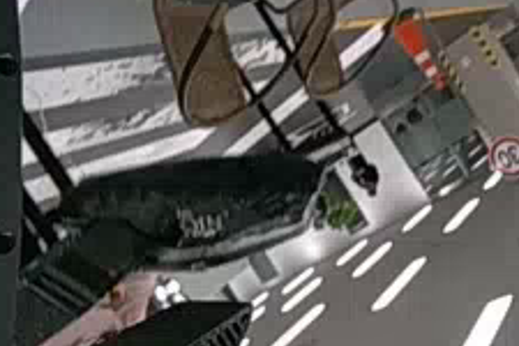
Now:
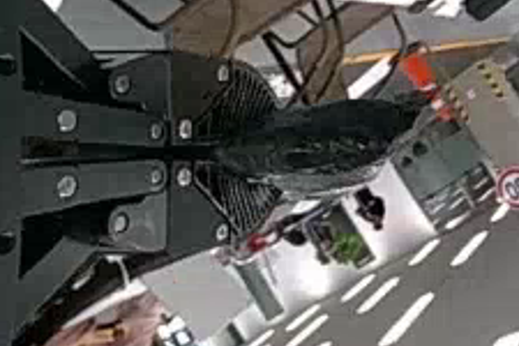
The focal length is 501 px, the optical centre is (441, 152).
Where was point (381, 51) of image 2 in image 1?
[374, 17]
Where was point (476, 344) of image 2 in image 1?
[466, 309]
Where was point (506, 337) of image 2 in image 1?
[495, 302]
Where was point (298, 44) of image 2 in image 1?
[289, 10]
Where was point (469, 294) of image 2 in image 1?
[460, 259]
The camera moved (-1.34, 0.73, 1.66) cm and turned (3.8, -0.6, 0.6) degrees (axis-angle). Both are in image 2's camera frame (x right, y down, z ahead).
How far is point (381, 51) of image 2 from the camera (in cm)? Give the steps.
Match in image 1: (374, 17)
Lens distortion: small
With the camera's turn undone = (374, 17) rotated by (-3.8, 0.6, -0.6) degrees = (379, 53)
Disparity in x = 379 - 381 = -2 px, too small to triangulate
Depth by eye ≈ 495.1 cm
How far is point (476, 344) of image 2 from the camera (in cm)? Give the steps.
Match in image 1: (466, 309)
Lens distortion: small
With the camera's turn undone = (466, 309) rotated by (-3.8, 0.6, -0.6) degrees = (474, 346)
Disparity in x = 474 - 476 = -2 px, too small to triangulate
Depth by eye ≈ 436.8 cm
